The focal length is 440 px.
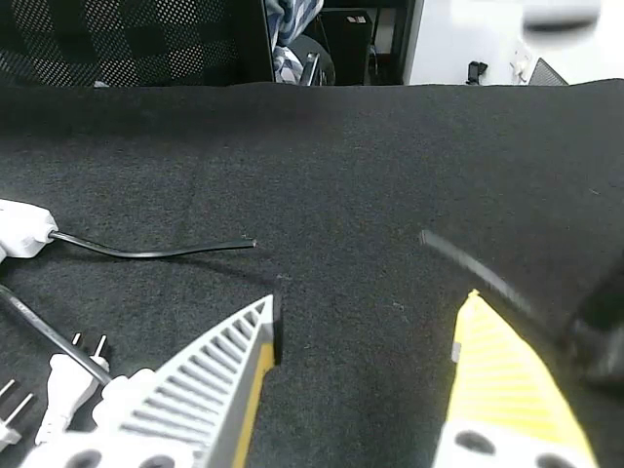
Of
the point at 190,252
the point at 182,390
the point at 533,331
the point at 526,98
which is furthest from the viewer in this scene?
the point at 526,98

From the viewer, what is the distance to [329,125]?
36.4 cm

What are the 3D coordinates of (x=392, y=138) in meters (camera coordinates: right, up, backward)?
(0.072, 0.071, -0.351)

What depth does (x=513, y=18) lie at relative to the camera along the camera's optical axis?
5.049 feet

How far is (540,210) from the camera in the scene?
0.29 m

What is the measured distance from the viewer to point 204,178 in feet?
1.03

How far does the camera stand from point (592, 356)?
0.21 metres

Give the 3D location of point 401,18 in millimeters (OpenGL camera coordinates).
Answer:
(368, 780, -1647)

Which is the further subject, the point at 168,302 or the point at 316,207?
the point at 316,207

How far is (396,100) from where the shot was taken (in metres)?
0.39

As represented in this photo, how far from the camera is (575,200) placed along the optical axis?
0.986 ft

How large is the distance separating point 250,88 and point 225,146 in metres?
0.09

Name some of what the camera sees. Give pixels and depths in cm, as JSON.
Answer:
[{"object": "tabletop", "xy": [370, 175], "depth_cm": 31.8}]

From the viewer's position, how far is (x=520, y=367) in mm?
100

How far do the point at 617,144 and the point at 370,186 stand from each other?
206mm

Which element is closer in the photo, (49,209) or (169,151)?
(49,209)

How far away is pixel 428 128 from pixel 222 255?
0.672ft
